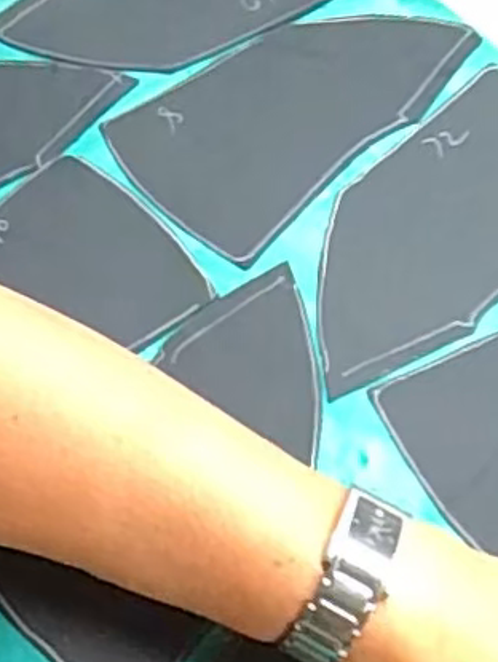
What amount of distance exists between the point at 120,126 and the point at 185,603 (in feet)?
0.752

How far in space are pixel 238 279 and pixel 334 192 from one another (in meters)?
0.059

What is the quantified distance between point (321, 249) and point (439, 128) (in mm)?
83

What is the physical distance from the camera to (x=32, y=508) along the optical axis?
273mm

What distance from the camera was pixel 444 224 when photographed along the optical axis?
398 mm

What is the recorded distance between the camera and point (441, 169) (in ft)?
1.349

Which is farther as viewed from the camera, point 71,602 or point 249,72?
point 249,72

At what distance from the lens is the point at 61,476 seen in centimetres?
27.0

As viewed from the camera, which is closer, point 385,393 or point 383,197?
point 385,393

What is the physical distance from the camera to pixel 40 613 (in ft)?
1.059

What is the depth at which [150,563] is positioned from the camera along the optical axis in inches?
11.03

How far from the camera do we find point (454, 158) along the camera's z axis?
41.4 centimetres

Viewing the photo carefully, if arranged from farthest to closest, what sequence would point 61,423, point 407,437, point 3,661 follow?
1. point 407,437
2. point 3,661
3. point 61,423

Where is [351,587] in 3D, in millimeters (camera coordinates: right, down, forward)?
(29, 73, 270)

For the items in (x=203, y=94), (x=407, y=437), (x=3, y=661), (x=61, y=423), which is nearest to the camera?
(x=61, y=423)

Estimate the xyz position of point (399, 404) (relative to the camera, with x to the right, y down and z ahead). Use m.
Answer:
(0.057, 0.027, 0.360)

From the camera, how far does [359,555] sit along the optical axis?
0.274 metres

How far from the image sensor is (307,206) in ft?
1.310

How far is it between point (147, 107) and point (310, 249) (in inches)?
4.27

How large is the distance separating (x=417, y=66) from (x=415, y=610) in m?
0.256

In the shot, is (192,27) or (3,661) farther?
(192,27)

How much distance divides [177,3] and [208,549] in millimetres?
293

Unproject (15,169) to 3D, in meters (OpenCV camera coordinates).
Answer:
(-0.106, -0.073, 0.405)
